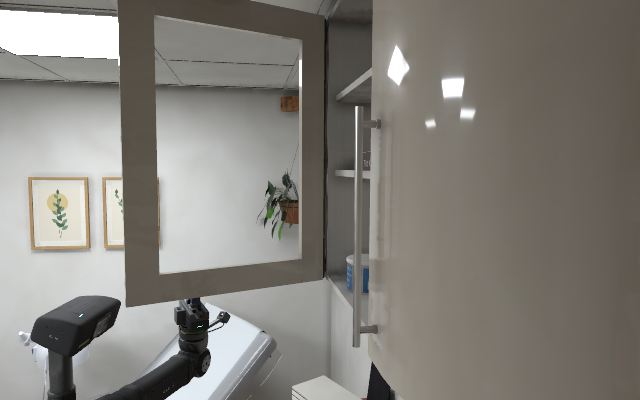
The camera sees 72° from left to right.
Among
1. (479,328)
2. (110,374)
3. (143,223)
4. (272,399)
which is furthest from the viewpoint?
(272,399)

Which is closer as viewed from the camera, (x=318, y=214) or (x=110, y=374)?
(x=318, y=214)

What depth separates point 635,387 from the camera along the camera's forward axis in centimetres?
43.9

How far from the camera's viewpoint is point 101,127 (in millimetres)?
2452

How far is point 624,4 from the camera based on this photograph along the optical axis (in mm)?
416

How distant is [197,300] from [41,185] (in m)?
1.848

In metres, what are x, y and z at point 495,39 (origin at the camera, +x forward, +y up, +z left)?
(0.466, 0.171, -0.187)

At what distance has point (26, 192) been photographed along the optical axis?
95.00 inches

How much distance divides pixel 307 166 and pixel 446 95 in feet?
2.247

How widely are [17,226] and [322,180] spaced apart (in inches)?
82.28

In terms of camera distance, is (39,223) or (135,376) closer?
(39,223)

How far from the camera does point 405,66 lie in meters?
0.567

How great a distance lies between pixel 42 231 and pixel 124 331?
727 millimetres

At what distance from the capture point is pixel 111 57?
185.0 cm

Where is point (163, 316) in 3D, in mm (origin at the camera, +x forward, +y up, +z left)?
(2584, -689, 926)

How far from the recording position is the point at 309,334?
273.9cm

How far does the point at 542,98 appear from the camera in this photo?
445 millimetres

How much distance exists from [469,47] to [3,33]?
1.692 m

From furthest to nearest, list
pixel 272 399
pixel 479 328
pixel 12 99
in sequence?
pixel 272 399 > pixel 12 99 > pixel 479 328

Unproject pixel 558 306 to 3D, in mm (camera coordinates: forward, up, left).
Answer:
(451, -110, -246)

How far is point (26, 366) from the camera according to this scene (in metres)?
2.479

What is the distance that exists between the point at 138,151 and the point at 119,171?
169.9cm

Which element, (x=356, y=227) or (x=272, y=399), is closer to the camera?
(x=356, y=227)
